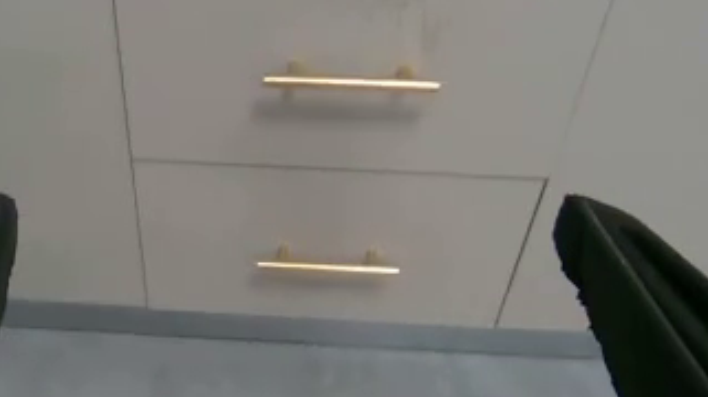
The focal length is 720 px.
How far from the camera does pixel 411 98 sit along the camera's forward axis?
64.3 centimetres

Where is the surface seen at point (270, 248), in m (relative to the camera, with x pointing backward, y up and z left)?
(-0.740, -0.052, 0.088)

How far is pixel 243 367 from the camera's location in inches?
34.22

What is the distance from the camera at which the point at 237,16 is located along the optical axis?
1.915 feet

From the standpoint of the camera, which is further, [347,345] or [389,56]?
[347,345]

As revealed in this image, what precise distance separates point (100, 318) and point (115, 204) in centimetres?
24.7

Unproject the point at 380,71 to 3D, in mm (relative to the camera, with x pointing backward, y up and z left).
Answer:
(-626, 106, -20)

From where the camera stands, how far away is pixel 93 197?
27.06 inches

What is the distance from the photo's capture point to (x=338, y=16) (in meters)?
0.592

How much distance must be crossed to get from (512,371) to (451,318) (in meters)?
0.158

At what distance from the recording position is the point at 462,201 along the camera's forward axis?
2.355 feet

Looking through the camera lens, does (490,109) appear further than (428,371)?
No

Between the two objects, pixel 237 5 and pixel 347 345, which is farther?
pixel 347 345

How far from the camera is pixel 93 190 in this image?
2.242ft

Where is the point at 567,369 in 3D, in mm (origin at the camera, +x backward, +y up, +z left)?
(-941, -214, -260)

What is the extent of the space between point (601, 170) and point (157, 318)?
0.525 meters

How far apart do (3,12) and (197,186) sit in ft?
0.760

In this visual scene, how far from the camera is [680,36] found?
0.629 m

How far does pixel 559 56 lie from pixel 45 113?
44.5 cm

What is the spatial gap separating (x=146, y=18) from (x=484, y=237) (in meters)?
0.388

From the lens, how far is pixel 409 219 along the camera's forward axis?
0.727 m
